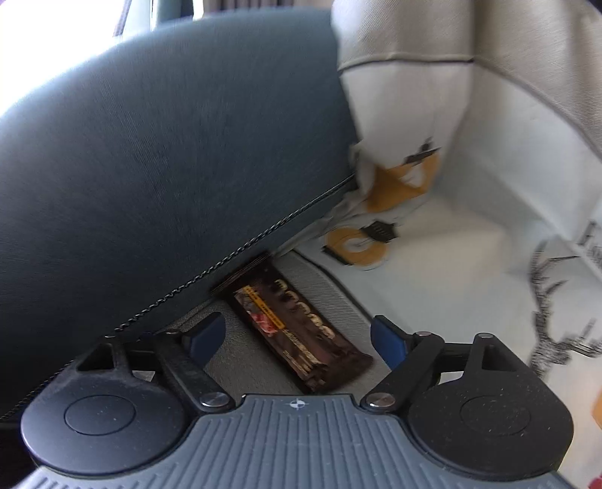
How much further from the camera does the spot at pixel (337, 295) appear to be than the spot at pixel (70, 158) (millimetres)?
112
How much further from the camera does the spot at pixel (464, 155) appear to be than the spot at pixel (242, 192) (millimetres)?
36
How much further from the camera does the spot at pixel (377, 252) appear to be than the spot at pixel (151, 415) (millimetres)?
179
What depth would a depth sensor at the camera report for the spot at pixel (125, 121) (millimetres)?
107
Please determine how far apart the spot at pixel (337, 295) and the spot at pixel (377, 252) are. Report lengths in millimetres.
53
